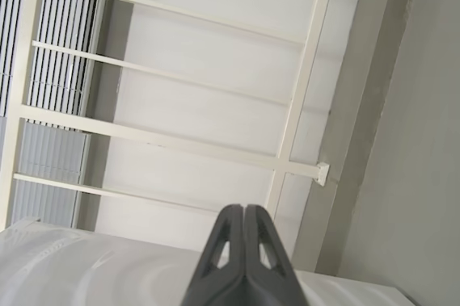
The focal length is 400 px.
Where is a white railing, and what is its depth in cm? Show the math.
Location: (277, 162)
Edge pixels: (17, 30), (314, 61)
Size in pixels = √((314 − 17)² + (61 − 30)²) = 299 px
Actual size ≈ 82.3 cm
Distance = focal length × actual size ÷ size in pixels = 400 × 82.3 ÷ 299 = 110.1 cm
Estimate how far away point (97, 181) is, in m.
1.208
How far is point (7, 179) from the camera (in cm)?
104.0
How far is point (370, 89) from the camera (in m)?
1.098
